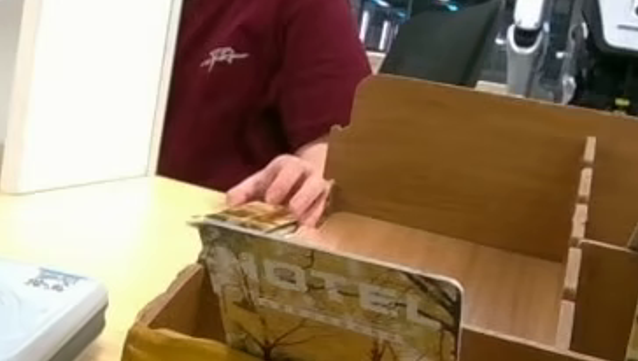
Q1. what depth is the spot at pixel column 453, row 146 at
Use a full sentence.
A1. The distance between the camera and the spot at pixel column 453, row 146 comes out to 29.9 cm.

Q2. Tell me the distance from the viewpoint to the spot at pixel column 377, row 88. Use a full sentence.
A2. The distance from the camera to the spot at pixel column 377, row 88 is 30.6 cm.

Q3. In this picture, how far from the camera is the spot at pixel column 512, row 188? Use a full sentence.
A3. Seen from the camera, the spot at pixel column 512, row 188 lies at a depth of 29.4 cm.

